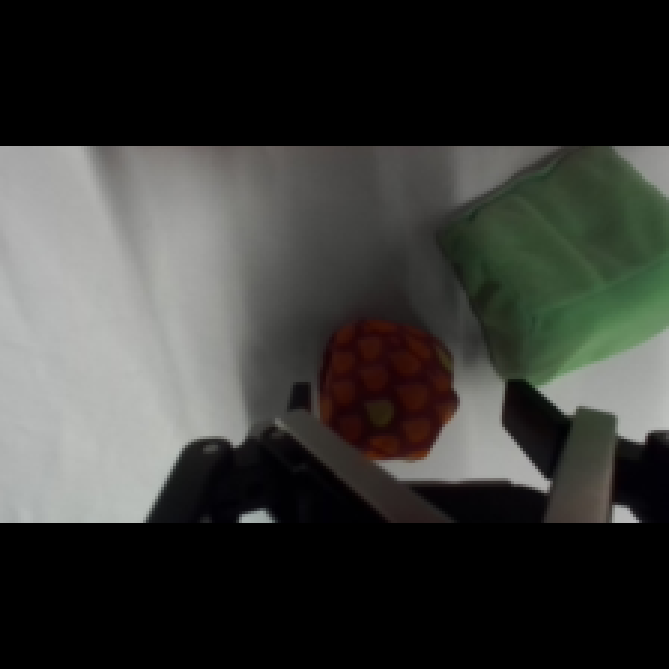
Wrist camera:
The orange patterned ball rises two inches from the tabletop.
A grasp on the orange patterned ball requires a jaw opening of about two inches.
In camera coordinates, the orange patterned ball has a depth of six inches.
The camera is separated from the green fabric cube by six inches.
